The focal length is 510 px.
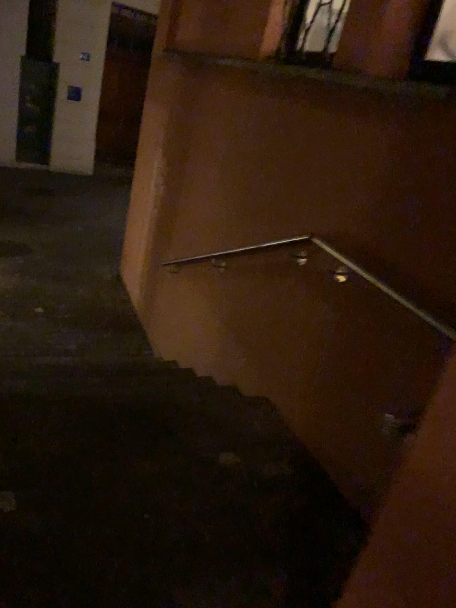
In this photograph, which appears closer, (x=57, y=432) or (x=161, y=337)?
(x=57, y=432)

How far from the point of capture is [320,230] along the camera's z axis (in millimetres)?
2234

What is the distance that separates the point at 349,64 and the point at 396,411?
1.56 m

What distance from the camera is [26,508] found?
163cm

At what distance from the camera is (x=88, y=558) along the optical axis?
1.50 m

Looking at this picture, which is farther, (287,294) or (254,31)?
(254,31)

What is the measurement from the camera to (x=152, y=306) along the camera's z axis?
4.50m

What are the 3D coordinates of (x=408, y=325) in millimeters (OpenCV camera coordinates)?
(606, 94, 1691)

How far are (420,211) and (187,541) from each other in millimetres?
1324

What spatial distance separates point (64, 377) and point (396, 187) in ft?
7.00

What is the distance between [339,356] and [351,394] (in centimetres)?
16

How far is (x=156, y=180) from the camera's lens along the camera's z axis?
15.2 feet

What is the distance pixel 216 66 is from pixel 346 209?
1.90 metres

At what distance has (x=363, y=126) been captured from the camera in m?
1.99

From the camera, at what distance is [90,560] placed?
1.50m

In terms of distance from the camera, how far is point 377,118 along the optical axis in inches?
75.6

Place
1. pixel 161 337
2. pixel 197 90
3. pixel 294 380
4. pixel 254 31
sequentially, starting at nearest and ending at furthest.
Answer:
pixel 294 380 < pixel 254 31 < pixel 197 90 < pixel 161 337

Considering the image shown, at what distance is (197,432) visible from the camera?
2209 mm

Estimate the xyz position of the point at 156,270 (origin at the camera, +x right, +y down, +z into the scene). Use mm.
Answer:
(-613, -232, 4402)

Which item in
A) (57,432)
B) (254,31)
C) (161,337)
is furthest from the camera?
(161,337)

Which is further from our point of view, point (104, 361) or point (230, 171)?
point (104, 361)

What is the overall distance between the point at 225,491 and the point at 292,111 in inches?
70.1

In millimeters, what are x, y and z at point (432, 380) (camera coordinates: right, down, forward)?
(434, 175, 1070)
